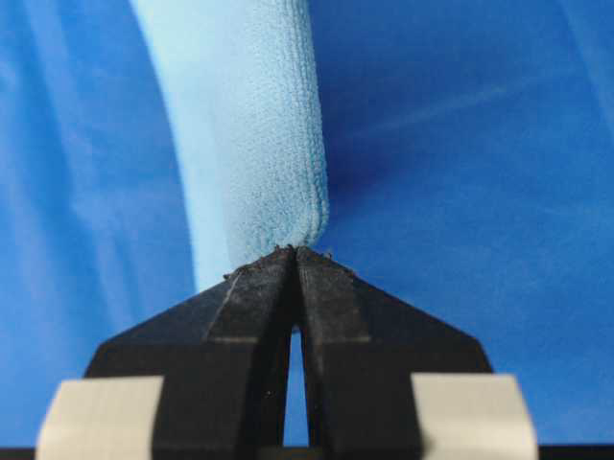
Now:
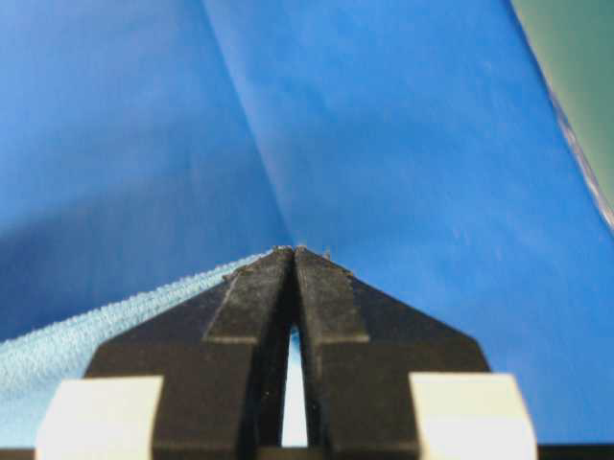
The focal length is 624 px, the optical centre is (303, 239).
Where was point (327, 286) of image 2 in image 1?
on the gripper
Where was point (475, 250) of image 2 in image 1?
out of view
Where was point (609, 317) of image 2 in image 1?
out of view
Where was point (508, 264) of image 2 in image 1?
out of view
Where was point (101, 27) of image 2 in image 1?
out of view
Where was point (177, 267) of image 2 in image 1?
[481, 14]
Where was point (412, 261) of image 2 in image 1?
out of view
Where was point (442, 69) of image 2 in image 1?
out of view
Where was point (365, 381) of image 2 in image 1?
on the gripper
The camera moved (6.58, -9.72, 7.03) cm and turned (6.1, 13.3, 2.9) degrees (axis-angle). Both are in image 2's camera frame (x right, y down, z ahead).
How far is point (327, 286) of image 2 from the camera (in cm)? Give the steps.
Match in image 1: it moves with the camera, so can't triangulate
Estimated depth ≈ 11.4 cm
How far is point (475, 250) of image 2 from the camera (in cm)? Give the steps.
Match in image 1: out of view, so can't triangulate
Estimated depth ≈ 28.6 cm
